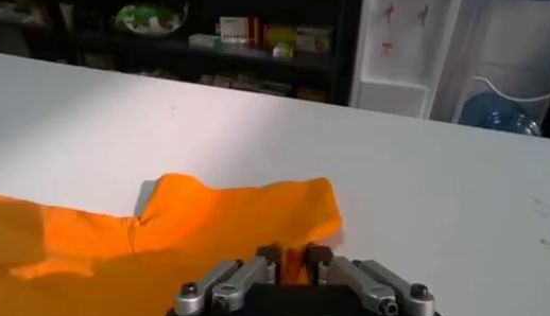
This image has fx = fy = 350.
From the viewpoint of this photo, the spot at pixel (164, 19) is 1.67 metres away.
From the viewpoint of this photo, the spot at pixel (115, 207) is 0.26 metres away.
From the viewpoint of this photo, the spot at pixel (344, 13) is 1.29 metres away.
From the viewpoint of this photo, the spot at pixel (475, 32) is 1.28 metres away.
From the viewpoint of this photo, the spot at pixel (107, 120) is 0.38 metres away.
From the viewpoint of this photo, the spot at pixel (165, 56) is 1.95 metres away.
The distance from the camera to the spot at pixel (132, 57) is 2.03 metres.
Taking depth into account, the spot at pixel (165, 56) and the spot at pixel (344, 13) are 1.09 metres apart.
